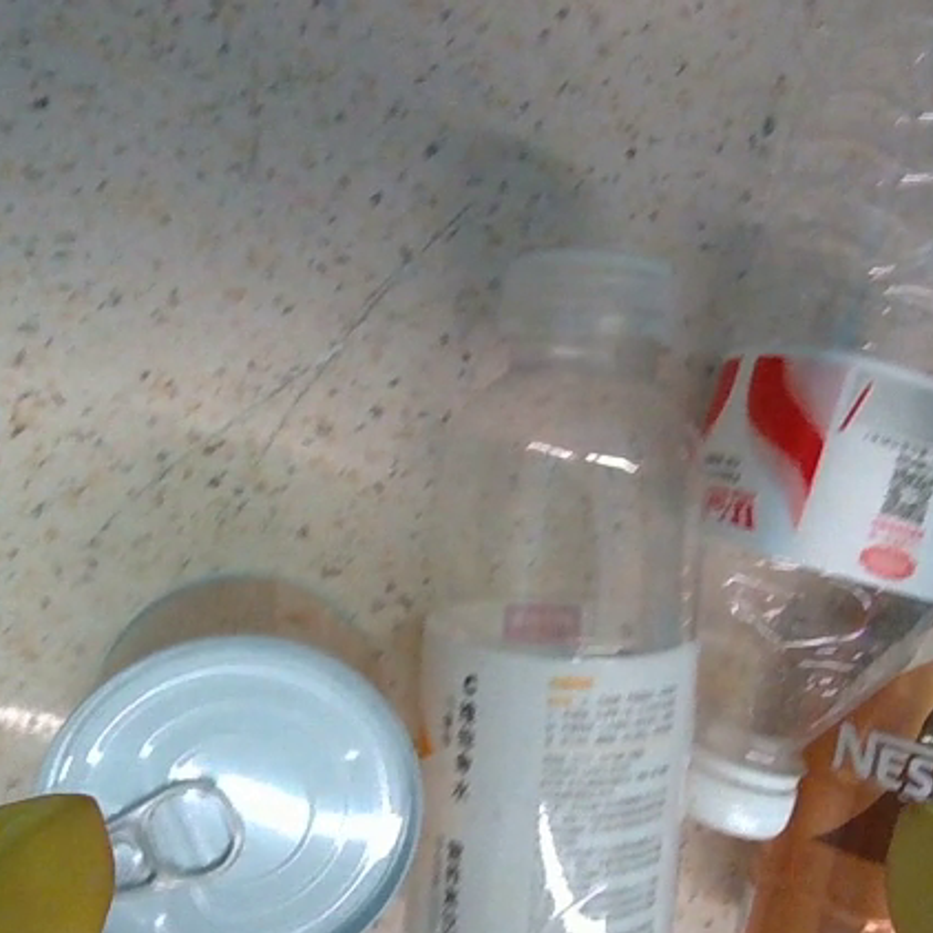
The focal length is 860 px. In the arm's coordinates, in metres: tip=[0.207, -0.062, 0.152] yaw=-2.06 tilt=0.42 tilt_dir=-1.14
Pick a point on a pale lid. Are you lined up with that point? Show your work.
Pale lid: pixel (231, 808)
Spot straight below the gripper: (361, 584)
Error right in the picture ≈ -0.033 m
Error up in the picture ≈ -0.032 m
Picture right, in the arm's axes = (cos(yaw), sin(yaw)) = (cos(-2.06), sin(-2.06)) = (-0.470, -0.883)
Picture up, in the arm's axes = (-sin(yaw), cos(yaw)) = (0.883, -0.470)
Move = error right × picture right + error up × picture up = -0.033 × (-0.470, -0.883) + (-0.032) × (0.883, -0.470) = (-0.013, 0.044) m
New position = tip + move = (0.207, -0.062) + (-0.013, 0.044) = (0.194, -0.018) m
Distance to move = √((-0.013)² + 0.044²) = 0.046 m
Lined up (within 0.02 m)? 0.046 ≥ 0.02, so no
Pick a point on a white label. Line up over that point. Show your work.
White label: pixel (551, 819)
Spot straight below the gripper: (361, 584)
Error right in the picture ≈ 0.032 m
Error up in the picture ≈ -0.039 m
Picture right, in the arm's axes = (cos(yaw), sin(yaw)) = (cos(-2.06), sin(-2.06)) = (-0.470, -0.883)
Picture up, in the arm's axes = (-sin(yaw), cos(yaw)) = (0.883, -0.470)
Move = error right × picture right + error up × picture up = 0.032 × (-0.470, -0.883) + (-0.039) × (0.883, -0.470) = (-0.049, -0.010) m
New position = tip + move = (0.207, -0.062) + (-0.049, -0.010) = (0.158, -0.072) m
Distance to move = √((-0.049)² + (-0.010)²) = 0.050 m
Lined up before the move (within 0.02 m)? 0.050 ≥ 0.02, so no
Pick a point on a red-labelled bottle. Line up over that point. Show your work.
Red-labelled bottle: pixel (861, 487)
Spot straight below the gripper: (361, 584)
Error right in the picture ≈ 0.105 m
Error up in the picture ≈ 0.029 m
Picture right, in the arm's axes = (cos(yaw), sin(yaw)) = (cos(-2.06), sin(-2.06)) = (-0.470, -0.883)
Picture up, in the arm's axes = (-sin(yaw), cos(yaw)) = (0.883, -0.470)
Move = error right × picture right + error up × picture up = 0.105 × (-0.470, -0.883) + 0.029 × (0.883, -0.470) = (-0.024, -0.106) m
New position = tip + move = (0.207, -0.062) + (-0.024, -0.106) = (0.183, -0.168) m
Distance to move = √((-0.024)² + (-0.106)²) = 0.109 m
Lined up before the move (within 0.02 m)? 0.109 ≥ 0.02, so no
